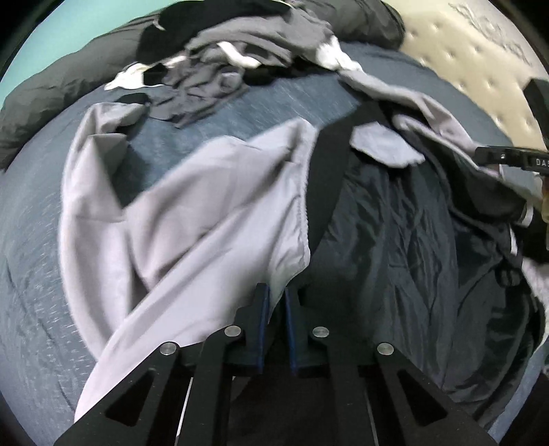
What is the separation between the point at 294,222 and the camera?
0.467ft

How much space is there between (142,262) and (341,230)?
14.7 cm

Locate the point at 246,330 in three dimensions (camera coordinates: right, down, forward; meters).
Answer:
(-0.012, 0.038, 0.079)

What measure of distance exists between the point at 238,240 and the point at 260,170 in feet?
0.162

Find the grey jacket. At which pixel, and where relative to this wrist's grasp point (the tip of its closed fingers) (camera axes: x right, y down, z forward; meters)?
(192, 219), offset (-0.049, -0.045, -0.010)

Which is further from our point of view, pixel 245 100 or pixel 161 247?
pixel 245 100

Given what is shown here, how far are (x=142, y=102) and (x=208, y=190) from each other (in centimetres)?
25.5

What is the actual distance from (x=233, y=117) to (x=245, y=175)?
163 millimetres

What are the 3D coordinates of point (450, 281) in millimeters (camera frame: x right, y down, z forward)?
(171, 44, 152)

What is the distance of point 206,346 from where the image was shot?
0.065m

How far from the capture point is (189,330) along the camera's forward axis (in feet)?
0.327

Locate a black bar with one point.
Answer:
[507,158]

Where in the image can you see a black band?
(326, 171)

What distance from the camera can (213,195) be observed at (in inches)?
4.85

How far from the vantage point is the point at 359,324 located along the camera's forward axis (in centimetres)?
13.7

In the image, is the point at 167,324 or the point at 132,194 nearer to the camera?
the point at 167,324

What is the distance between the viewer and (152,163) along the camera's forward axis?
0.648 feet

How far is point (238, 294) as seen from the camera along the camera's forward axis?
4.42 inches

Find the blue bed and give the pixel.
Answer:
(31, 240)

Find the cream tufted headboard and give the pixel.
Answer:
[456,61]

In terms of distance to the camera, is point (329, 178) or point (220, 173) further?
point (329, 178)

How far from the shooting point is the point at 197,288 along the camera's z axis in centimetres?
11.0
